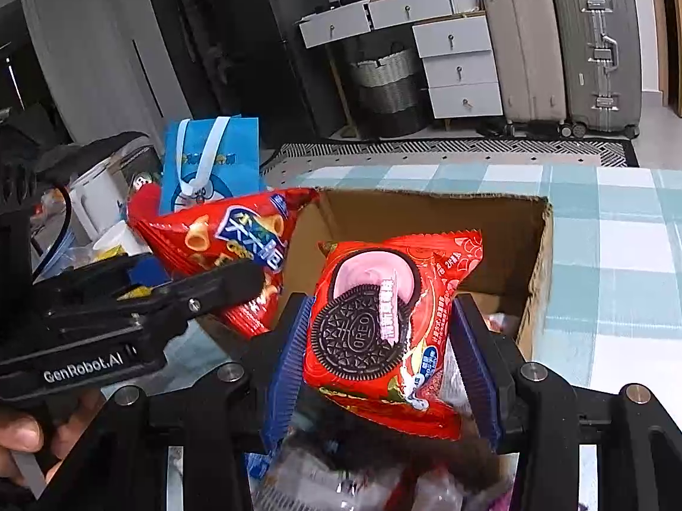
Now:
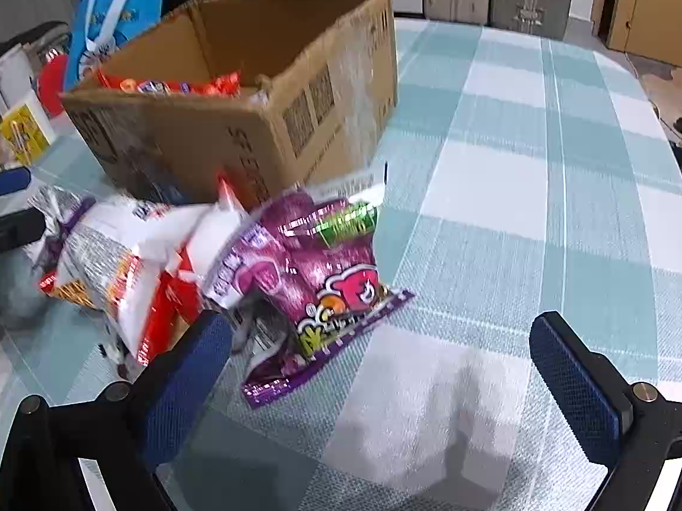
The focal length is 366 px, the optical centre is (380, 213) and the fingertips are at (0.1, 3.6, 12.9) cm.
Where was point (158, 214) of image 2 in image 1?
[364, 485]
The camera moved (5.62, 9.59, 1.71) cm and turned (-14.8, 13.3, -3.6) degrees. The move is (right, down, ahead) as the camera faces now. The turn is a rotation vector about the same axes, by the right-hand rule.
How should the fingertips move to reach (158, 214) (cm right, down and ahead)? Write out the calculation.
Match in image 1: (364, 485)
Lens distortion: too large to triangulate
Depth by eye ≈ 15.9 cm
Right of the camera ≈ -11.1 cm
Down from the camera ≈ 0.1 cm
From the fingertips = (right, down, depth) - fingertips = (-11.1, 0.1, 15.9) - (0.1, 3.6, 12.9) = (-11.2, -3.5, 3.0) cm
Would closing now pinch that exact spot? no
